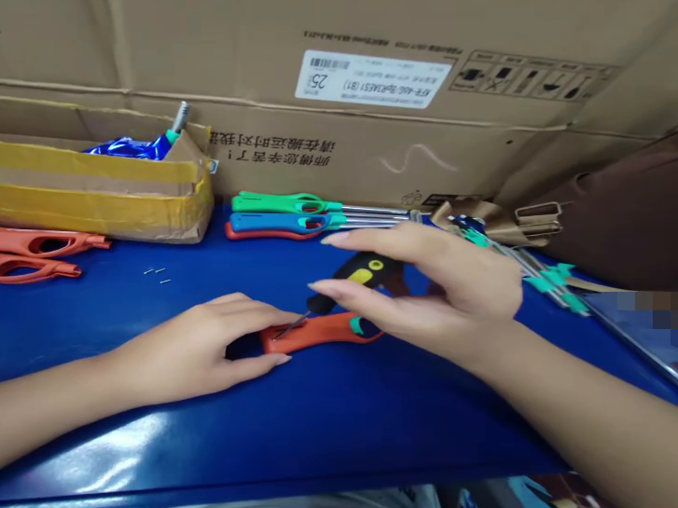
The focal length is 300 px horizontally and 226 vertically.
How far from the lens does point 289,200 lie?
41.1 centimetres

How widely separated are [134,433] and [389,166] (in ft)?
1.495

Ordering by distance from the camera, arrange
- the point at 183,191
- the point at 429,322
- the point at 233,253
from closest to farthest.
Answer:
the point at 429,322 < the point at 183,191 < the point at 233,253

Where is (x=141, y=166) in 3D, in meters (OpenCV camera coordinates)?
(-0.157, -0.096, 0.211)

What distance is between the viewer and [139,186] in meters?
0.226

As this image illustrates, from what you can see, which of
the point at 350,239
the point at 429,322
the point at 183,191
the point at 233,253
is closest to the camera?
the point at 350,239

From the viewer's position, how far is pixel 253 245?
0.362 metres

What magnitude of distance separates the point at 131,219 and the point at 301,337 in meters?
0.223

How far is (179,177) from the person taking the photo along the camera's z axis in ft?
0.756

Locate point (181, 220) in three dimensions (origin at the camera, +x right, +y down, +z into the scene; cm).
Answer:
(-15.8, -4.6, 27.7)

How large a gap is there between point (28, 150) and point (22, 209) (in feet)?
0.305

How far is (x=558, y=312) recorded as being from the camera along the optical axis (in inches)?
17.12

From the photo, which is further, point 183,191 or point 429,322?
point 183,191

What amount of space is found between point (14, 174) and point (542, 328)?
1.930 feet

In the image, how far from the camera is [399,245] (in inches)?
5.70

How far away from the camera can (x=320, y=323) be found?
0.919 ft

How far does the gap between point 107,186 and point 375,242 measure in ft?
0.770

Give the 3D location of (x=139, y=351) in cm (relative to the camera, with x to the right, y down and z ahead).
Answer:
(-13.2, 8.8, 17.5)

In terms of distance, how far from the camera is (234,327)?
0.195 m

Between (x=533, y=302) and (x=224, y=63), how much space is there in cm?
49.4

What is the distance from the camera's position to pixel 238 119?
0.311 metres

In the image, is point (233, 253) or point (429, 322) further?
point (233, 253)
